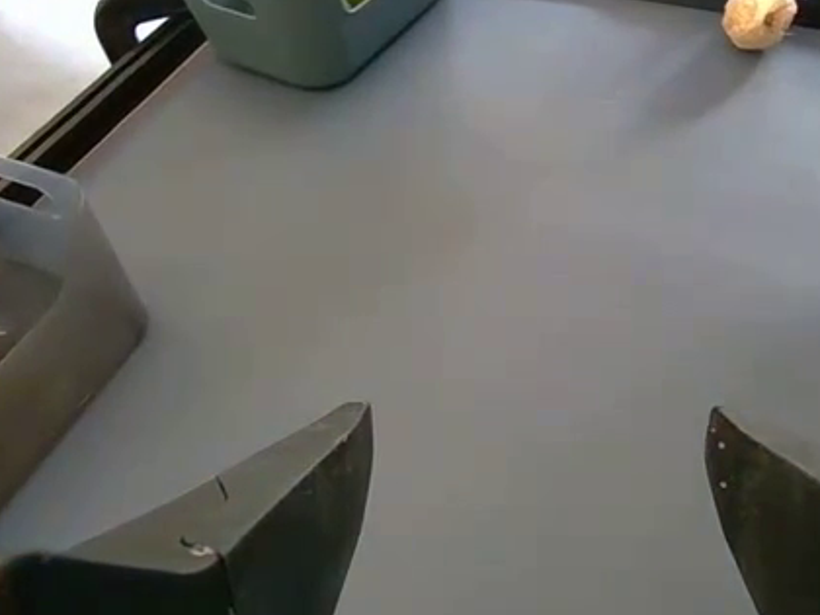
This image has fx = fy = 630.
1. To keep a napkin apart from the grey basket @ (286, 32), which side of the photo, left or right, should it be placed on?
right
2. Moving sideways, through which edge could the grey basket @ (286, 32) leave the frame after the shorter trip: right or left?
left
